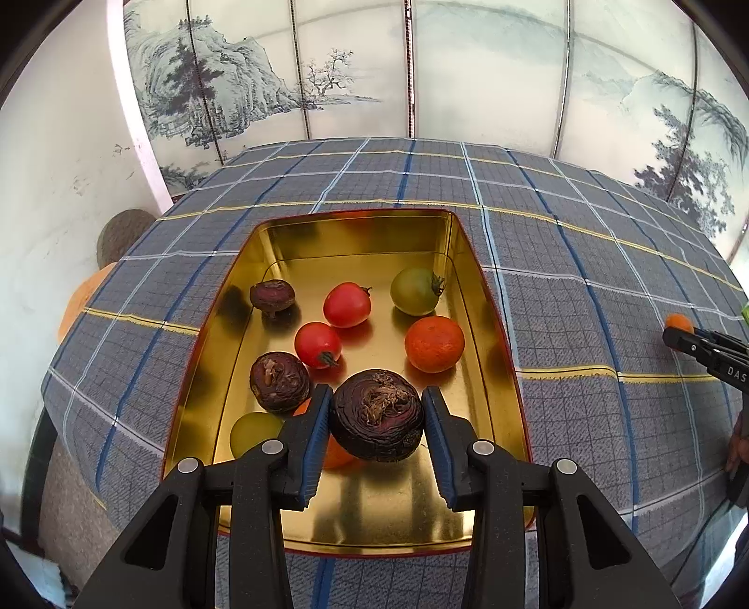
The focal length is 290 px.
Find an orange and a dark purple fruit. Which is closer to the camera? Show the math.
Orange: pixel (435, 341), depth ≈ 16.6 cm
Dark purple fruit: pixel (375, 419), depth ≈ 9.6 cm
Comparison: 9.6 < 16.6
Closer: dark purple fruit
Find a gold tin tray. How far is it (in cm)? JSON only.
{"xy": [365, 508], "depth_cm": 13.1}
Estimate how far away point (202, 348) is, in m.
0.152
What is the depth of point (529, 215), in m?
0.309
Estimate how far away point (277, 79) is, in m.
0.810
